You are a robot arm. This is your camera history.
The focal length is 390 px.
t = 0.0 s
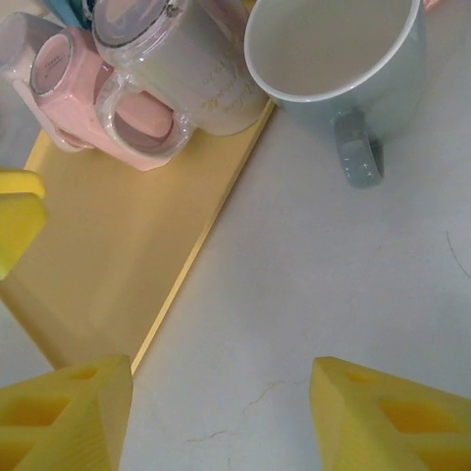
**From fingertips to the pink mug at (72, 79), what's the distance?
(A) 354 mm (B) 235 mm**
B

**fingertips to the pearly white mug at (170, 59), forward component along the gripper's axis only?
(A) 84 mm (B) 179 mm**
B

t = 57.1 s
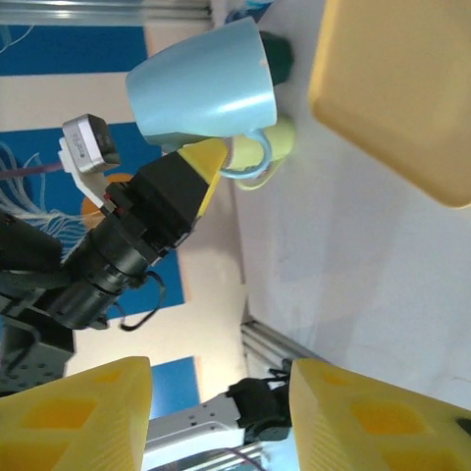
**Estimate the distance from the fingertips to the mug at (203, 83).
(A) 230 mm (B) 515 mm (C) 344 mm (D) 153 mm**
A

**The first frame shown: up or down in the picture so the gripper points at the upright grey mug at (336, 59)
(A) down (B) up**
B

